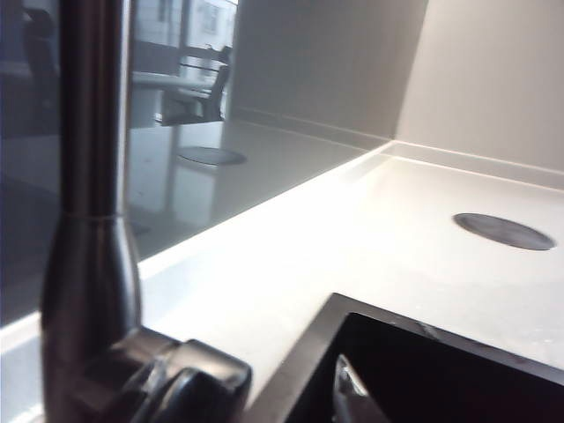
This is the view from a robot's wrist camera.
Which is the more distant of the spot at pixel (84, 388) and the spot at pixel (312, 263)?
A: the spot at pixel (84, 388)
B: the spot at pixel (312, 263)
B
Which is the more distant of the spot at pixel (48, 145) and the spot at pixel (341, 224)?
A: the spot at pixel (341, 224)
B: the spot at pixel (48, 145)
A
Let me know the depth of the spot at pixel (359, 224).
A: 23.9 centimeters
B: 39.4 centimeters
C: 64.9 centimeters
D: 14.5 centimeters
C
